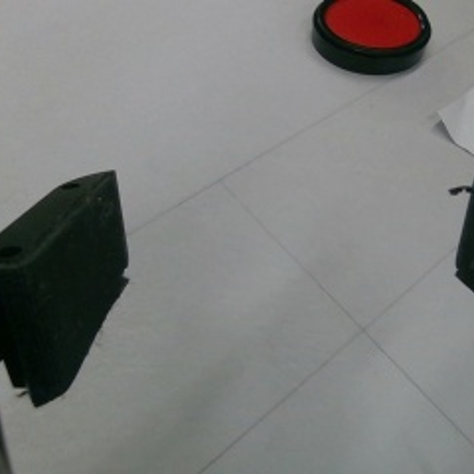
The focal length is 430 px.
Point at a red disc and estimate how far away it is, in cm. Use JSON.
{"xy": [376, 24], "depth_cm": 24.8}
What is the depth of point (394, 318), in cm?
16.4
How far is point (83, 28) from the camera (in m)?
0.257
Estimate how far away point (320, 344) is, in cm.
15.8
